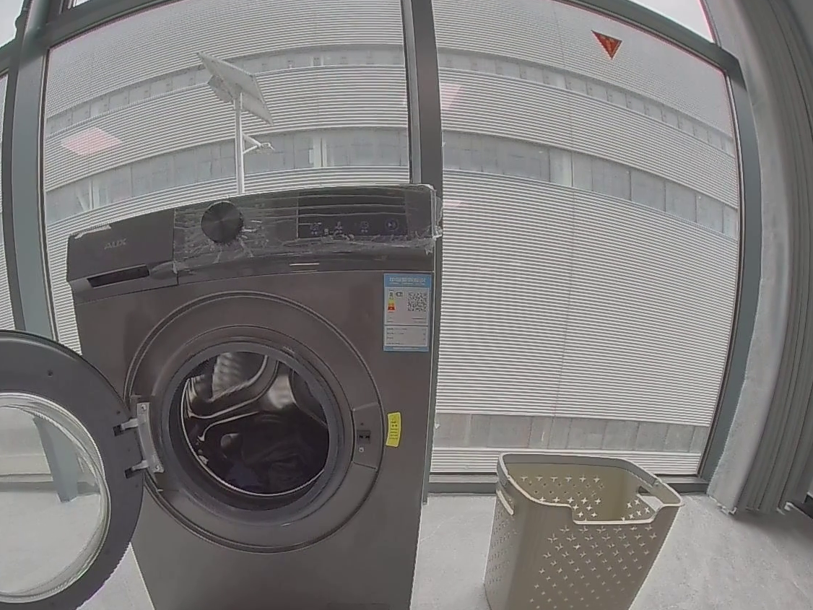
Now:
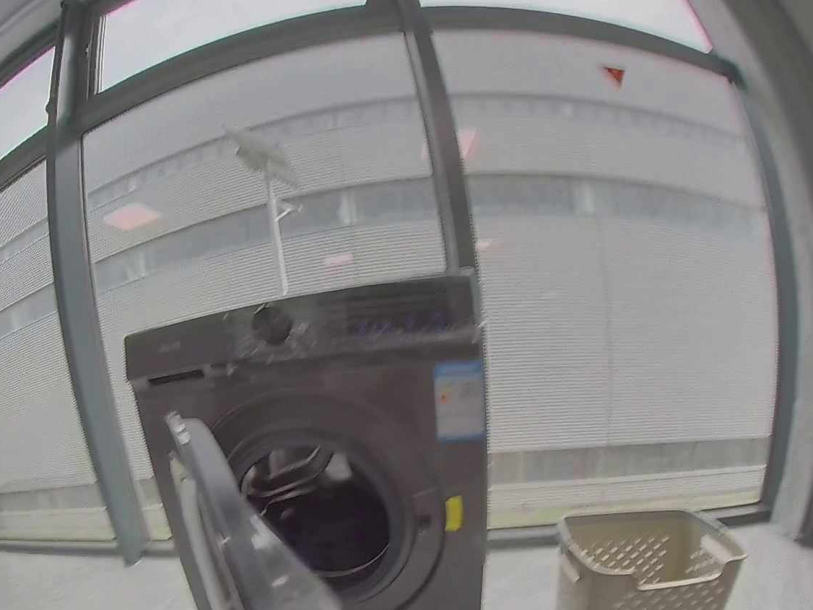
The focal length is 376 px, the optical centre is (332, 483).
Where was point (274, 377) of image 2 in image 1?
[220, 278]
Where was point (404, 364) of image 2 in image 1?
[354, 270]
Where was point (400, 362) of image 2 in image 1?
[348, 270]
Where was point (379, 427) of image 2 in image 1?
[323, 335]
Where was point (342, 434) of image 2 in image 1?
[286, 341]
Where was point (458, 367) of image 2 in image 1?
[409, 278]
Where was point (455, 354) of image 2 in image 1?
[407, 264]
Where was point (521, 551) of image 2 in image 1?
[460, 497]
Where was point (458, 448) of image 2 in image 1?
[402, 361]
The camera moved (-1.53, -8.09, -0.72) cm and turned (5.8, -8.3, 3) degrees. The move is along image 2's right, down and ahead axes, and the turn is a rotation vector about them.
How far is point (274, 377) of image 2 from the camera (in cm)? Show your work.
Same point in image 1: (220, 278)
Lens distortion: too large to triangulate
Depth: about 55.2 cm
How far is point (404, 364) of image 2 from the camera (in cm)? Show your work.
Same point in image 1: (354, 270)
Lens distortion: too large to triangulate
Depth: about 50.9 cm
